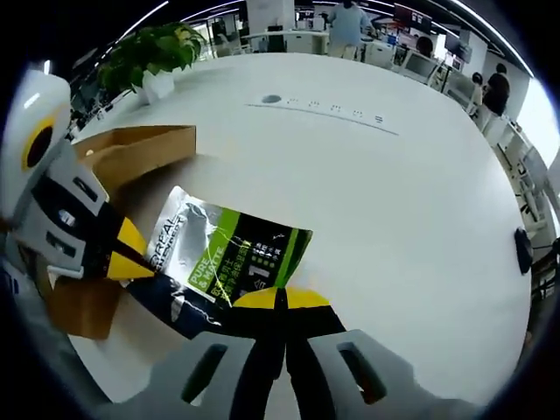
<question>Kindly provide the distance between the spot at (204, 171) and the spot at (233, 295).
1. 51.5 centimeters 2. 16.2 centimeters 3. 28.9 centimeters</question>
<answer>2</answer>
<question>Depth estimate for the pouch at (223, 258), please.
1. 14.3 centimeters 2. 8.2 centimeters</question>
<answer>1</answer>
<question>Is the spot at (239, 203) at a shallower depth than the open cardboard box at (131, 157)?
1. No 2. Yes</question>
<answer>1</answer>
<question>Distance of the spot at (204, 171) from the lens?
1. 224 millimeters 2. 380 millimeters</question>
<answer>1</answer>
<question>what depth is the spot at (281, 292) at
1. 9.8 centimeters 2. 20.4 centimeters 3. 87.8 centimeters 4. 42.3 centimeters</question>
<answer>1</answer>
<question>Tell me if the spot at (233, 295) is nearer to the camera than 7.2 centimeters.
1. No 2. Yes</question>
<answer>1</answer>
